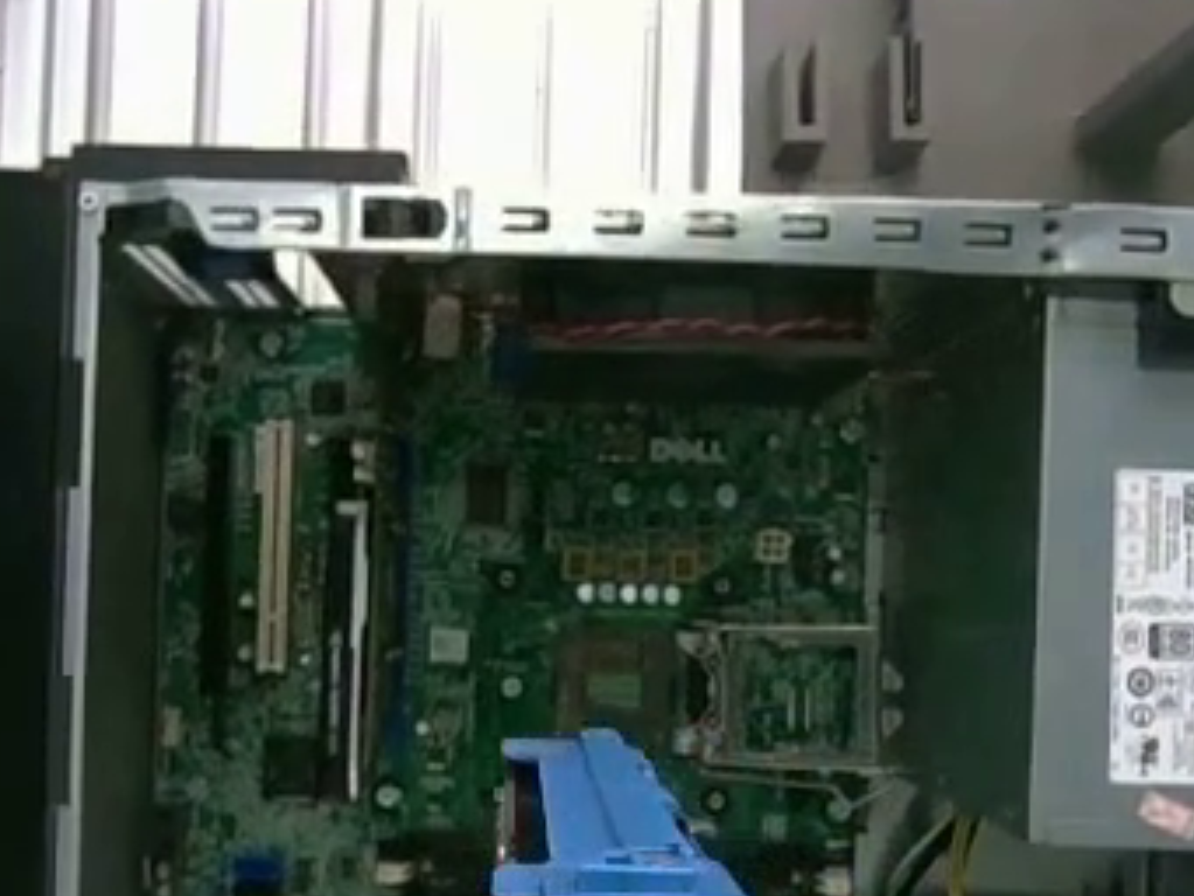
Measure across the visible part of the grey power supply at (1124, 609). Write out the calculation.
Real size ≈ 13.4 cm
Edges: (1116, 843), (1135, 301)
Apparent size = √((1135 - 1116)² + (843 - 301)²) = 542 px
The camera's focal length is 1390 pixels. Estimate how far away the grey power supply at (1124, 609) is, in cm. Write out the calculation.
Depth = focal length · real size / apparent size = 1390 · 13.4 / 542 = 34.4 cm
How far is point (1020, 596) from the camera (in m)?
0.35
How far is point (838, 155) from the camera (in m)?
0.49
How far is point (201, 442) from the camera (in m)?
0.48
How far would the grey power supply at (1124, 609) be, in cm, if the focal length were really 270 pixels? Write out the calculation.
Depth = focal length · real size / apparent size = 270 · 13.4 / 542 = 6.7 cm
